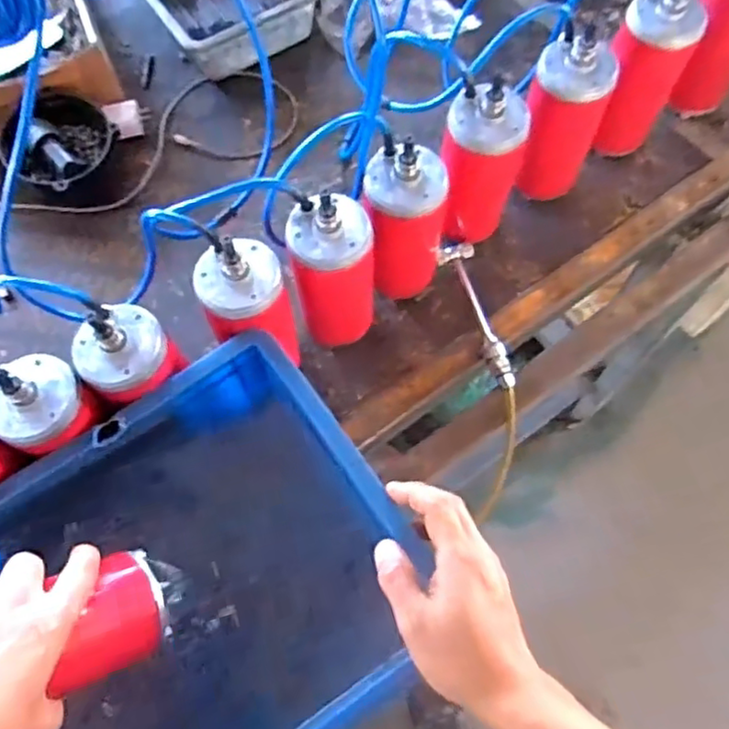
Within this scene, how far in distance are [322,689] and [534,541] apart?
0.972m

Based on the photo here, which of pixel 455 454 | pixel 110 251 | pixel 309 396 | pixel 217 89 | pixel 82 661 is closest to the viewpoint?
pixel 82 661

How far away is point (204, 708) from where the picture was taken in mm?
527

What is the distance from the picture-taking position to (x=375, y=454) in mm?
655

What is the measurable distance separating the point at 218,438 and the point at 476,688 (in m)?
0.310

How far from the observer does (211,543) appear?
573 mm

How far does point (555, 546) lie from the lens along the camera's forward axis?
1.438m

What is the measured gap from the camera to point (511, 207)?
73.8 cm

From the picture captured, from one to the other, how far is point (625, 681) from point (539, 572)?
0.311m

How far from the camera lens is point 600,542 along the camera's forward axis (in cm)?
147.8

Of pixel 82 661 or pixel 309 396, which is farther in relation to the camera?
pixel 309 396

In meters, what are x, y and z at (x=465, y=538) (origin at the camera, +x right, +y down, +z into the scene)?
(0.069, 0.119, 0.441)

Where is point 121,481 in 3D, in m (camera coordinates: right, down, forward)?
(-0.213, 0.103, 0.557)

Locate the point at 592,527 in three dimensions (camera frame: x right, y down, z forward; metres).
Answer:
(0.519, 0.371, 1.469)

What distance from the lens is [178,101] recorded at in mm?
813

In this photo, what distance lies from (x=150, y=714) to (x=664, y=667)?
49.88 inches

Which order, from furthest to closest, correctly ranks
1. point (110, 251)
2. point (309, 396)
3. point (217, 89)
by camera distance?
point (217, 89) → point (110, 251) → point (309, 396)

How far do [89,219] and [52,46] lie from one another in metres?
0.241

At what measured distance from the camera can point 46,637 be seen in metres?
0.374

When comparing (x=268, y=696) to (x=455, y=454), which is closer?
(x=268, y=696)

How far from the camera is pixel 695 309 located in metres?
0.929

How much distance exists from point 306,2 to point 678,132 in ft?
1.578

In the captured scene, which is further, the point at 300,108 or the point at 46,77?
the point at 300,108
